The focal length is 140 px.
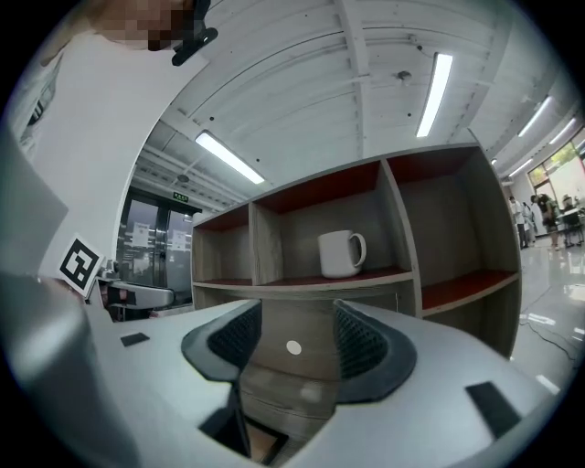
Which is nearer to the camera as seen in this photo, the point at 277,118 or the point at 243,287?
the point at 243,287

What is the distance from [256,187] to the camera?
3.035m

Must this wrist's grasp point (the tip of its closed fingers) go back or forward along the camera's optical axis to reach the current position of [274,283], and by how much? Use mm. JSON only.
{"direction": "forward", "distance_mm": 198}

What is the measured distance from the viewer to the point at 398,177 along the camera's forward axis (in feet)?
0.908

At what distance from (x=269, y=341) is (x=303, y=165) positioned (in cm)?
273.2

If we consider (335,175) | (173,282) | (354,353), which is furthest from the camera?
(173,282)

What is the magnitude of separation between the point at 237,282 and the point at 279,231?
0.646 feet

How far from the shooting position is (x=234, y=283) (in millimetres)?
351

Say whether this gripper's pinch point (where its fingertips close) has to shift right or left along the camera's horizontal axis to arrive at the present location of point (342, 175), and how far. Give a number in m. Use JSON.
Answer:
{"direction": "right", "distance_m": 0.101}

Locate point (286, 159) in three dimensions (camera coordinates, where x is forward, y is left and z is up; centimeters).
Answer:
(232.8, 18.1, 133.5)

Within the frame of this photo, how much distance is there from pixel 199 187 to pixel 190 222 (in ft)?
2.887

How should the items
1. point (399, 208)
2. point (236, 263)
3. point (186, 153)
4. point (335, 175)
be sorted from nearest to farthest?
1. point (399, 208)
2. point (335, 175)
3. point (236, 263)
4. point (186, 153)

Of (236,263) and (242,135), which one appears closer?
(236,263)

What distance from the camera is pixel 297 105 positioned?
1.365 meters

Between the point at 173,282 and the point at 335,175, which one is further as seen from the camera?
the point at 173,282

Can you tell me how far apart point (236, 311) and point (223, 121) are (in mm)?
2207

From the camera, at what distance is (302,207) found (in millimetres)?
405

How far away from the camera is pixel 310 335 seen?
1.139ft

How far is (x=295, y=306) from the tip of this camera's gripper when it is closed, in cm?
31.8

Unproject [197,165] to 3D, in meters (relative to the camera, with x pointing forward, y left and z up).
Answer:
(2.025, 1.765, 1.205)

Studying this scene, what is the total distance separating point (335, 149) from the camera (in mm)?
2165

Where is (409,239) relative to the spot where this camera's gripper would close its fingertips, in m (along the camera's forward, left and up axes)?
(0.076, -0.186, 0.044)

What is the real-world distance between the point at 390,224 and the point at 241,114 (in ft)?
6.757

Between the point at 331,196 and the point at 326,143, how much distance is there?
2225mm

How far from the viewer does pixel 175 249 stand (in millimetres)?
2474

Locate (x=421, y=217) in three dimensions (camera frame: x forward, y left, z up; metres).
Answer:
(0.276, -0.315, 0.040)

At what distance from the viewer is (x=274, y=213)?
418mm
